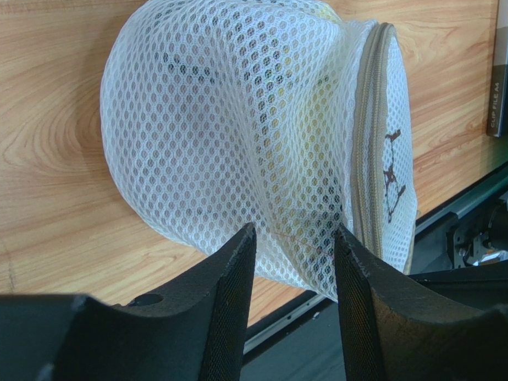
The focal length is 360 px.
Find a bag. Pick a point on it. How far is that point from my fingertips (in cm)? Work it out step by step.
Where the fingertips would meet: at (294, 232), depth ≈ 14.9 cm
Bag: at (255, 124), depth ≈ 14.4 cm
Forward = object depth − fingertip depth = 14.4 − 14.9 = -0.5 cm
Right of the fingertips ≈ -1.6 cm
Down from the fingertips ≈ -4.4 cm
Straight-line distance = √(forward² + right² + down²) = √((-0.5)² + (-1.6)² + (-4.4)²) = 4.7 cm
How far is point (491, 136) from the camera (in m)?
0.445
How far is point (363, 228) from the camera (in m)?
0.152
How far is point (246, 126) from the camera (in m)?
0.146
